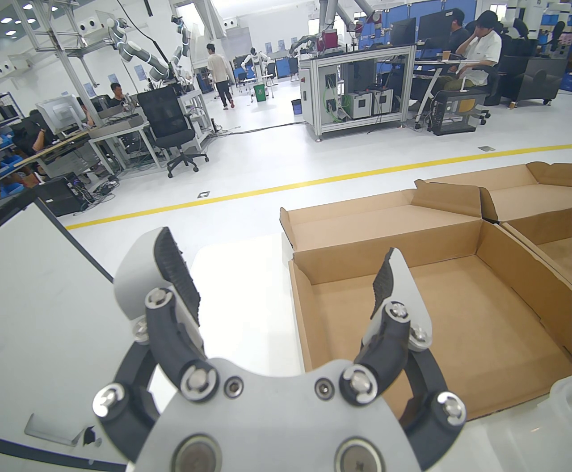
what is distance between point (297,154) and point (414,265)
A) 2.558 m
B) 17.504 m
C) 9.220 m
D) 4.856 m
A
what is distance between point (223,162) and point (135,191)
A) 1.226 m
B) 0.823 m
A
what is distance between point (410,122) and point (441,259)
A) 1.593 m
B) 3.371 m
B
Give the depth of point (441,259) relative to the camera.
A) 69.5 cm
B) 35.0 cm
B
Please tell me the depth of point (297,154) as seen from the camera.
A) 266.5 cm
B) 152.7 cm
A
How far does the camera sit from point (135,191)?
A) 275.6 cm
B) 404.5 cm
A
